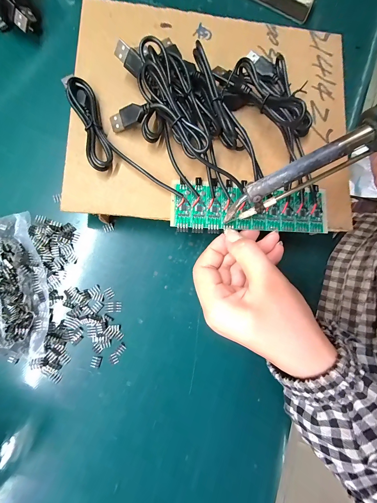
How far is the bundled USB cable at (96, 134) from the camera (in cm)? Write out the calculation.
Endpoints: (76, 77), (183, 202)
True span ≈ 13.6 cm
Span in pixels = √((183 - 76)² + (202 - 77)²) = 165 px
Focal length ≈ 220 px
Distance = focal length × true span / span in pixels = 220 × 13.6 / 165 = 18.1 cm
